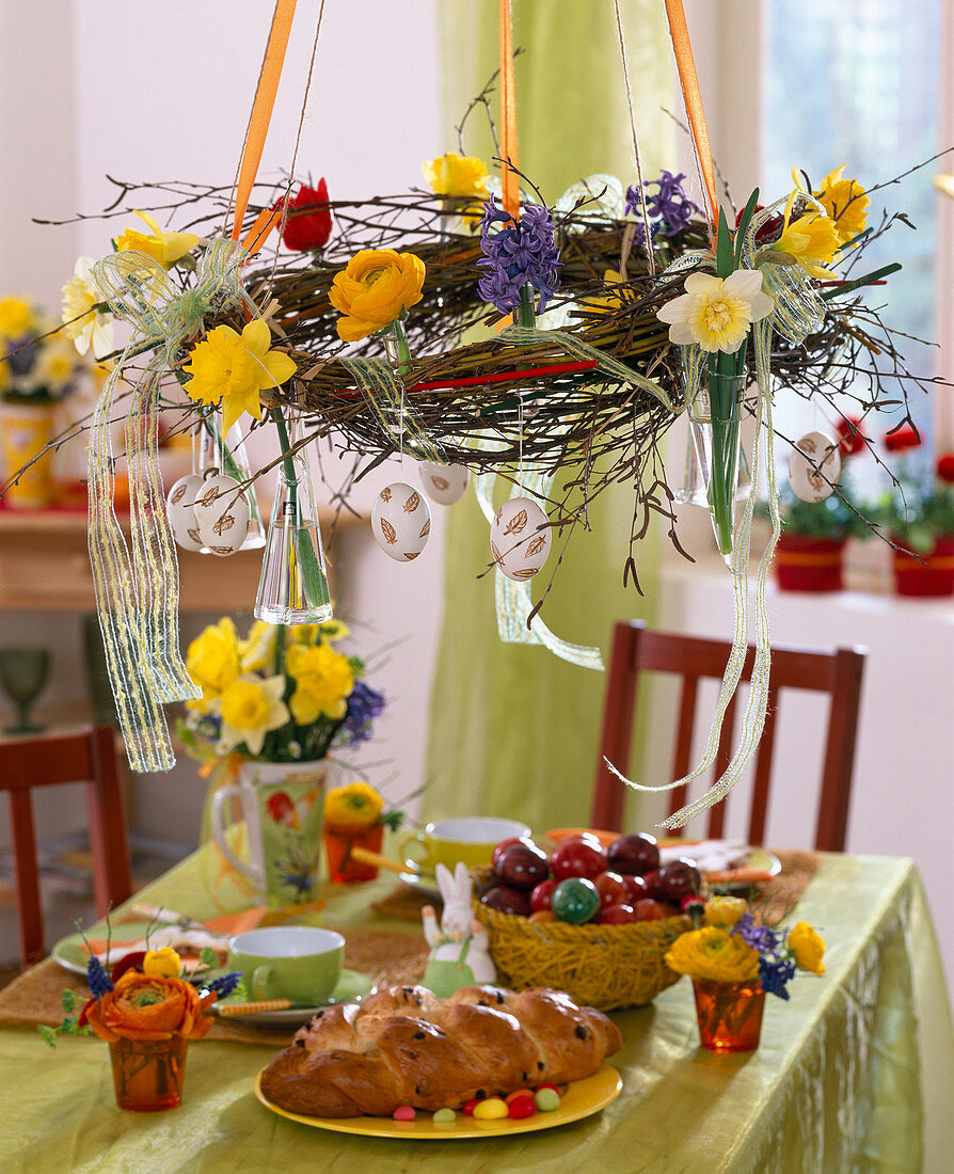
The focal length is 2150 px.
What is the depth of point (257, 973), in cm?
209.4
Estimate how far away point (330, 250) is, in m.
1.971
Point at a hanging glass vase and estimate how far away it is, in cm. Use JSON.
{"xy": [292, 540], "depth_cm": 176.4}
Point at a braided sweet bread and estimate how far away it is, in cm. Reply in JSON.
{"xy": [434, 1049], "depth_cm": 190.2}
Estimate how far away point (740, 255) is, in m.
1.655
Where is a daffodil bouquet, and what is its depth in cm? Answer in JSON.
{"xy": [274, 694], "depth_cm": 244.3}
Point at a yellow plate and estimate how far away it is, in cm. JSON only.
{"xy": [462, 1124], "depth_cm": 187.7}
